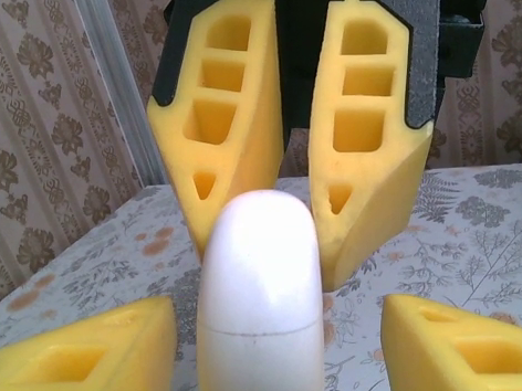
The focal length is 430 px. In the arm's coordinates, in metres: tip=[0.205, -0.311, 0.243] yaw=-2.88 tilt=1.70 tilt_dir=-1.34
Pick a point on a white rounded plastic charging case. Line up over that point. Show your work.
White rounded plastic charging case: pixel (258, 267)
Spot straight below the gripper: (278, 314)
Error right in the picture ≈ 0.003 m
Error up in the picture ≈ -0.020 m, after correcting for the viewing angle (in raw pixels, the point is above the landing spot)
Picture right, in the arm's axes = (cos(yaw), sin(yaw)) = (cos(-2.88), sin(-2.88)) = (-0.966, -0.259)
Picture up, in the arm's axes = (-sin(yaw), cos(yaw)) = (0.259, -0.966)
Move = error right × picture right + error up × picture up = 0.003 × (-0.966, -0.259) + (-0.020) × (0.259, -0.966) = (-0.008, 0.019) m
Target = tip + move = (0.205, -0.311) + (-0.008, 0.019) = (0.197, -0.292) m
Length of the move = √((-0.008)² + 0.019²) = 0.021 m
Lined up before the move (within 0.02 m)? 0.021 ≥ 0.02, so no
